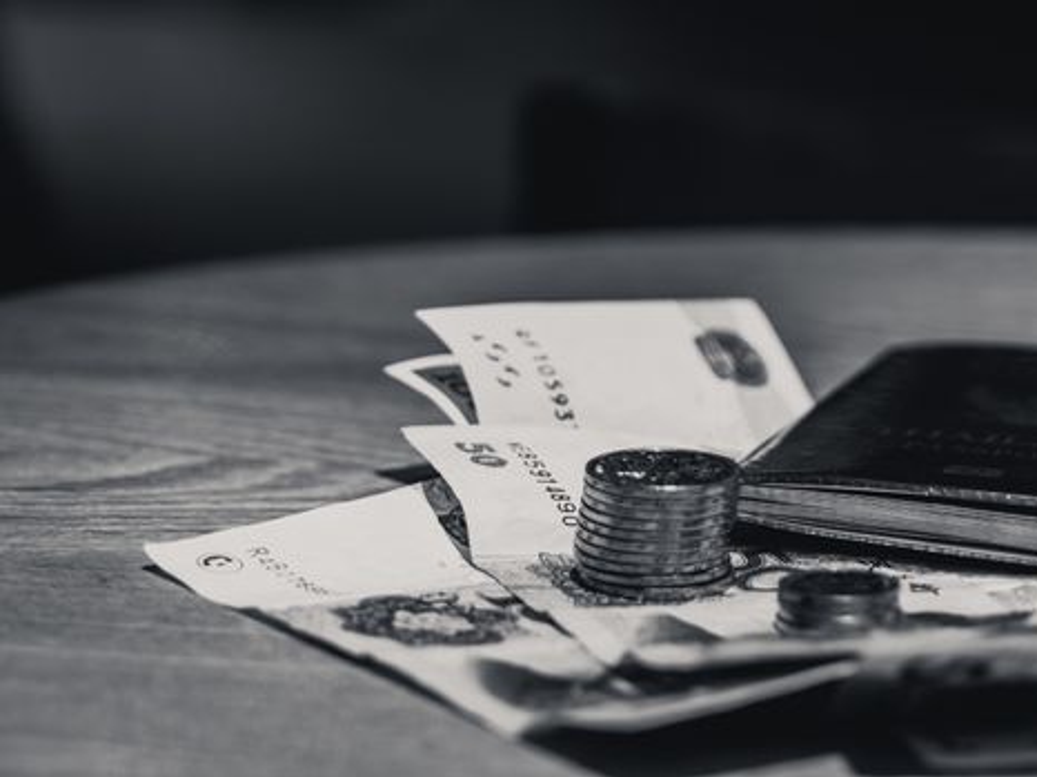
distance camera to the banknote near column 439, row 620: 40 cm
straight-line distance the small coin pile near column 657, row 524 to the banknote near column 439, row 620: 4 cm
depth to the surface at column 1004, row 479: 43 cm
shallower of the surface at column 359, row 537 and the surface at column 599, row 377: the surface at column 359, row 537
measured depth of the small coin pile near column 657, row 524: 41 cm
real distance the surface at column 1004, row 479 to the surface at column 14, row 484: 17 cm
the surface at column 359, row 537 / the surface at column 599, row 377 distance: 10 cm
